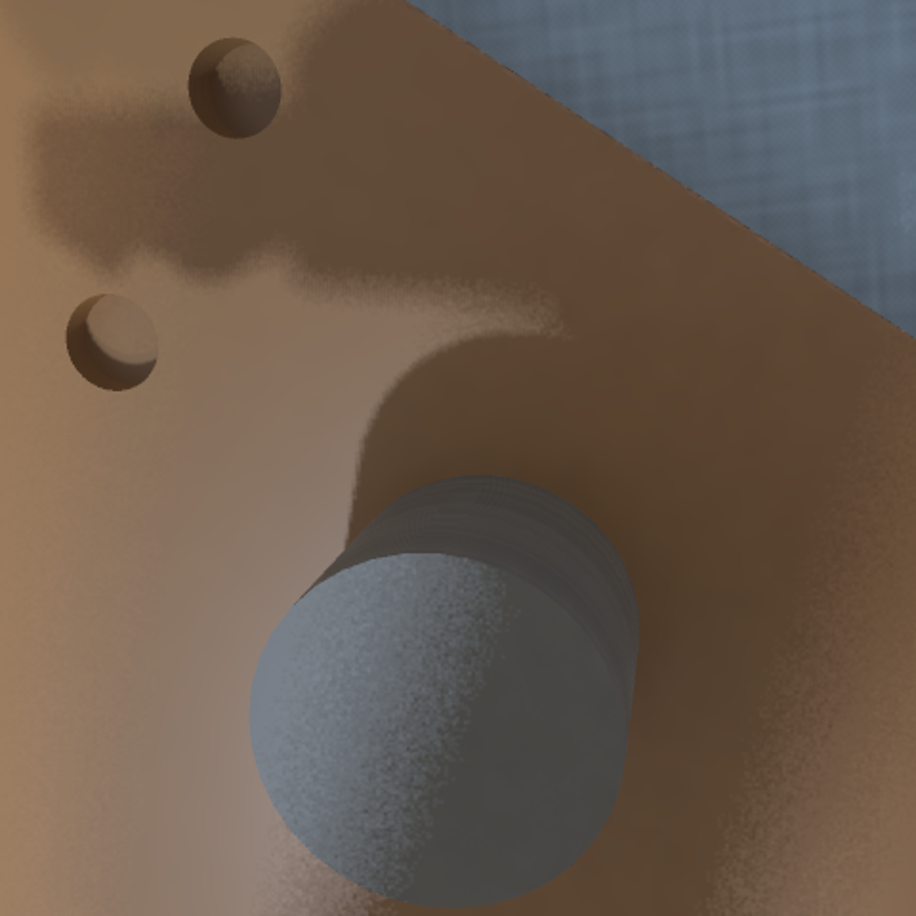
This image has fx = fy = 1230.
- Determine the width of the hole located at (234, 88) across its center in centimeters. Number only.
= 1.4
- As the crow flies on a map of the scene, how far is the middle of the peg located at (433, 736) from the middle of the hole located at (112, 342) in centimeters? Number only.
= 7.2
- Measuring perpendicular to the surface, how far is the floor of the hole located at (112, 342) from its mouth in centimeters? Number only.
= 0.6
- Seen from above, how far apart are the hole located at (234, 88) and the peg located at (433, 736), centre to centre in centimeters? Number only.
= 8.7
